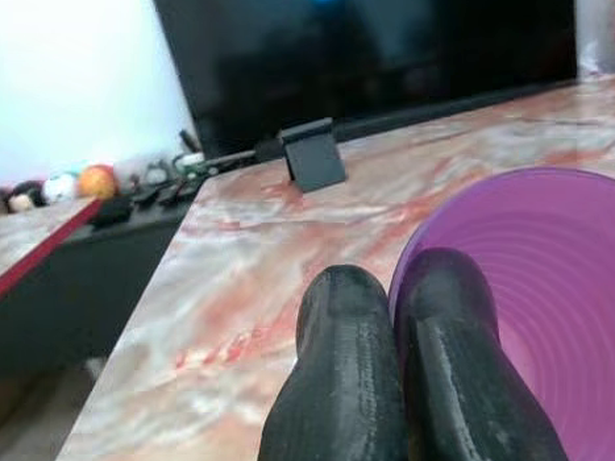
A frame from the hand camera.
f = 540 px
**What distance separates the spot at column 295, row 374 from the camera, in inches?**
2.8 in.

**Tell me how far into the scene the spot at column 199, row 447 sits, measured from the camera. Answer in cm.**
28.9 cm.

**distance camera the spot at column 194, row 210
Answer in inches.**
29.8 in.

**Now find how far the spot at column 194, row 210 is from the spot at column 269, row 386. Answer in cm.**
46.9 cm.

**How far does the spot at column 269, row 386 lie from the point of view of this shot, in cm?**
32.3 cm.

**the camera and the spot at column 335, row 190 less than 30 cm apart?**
No.

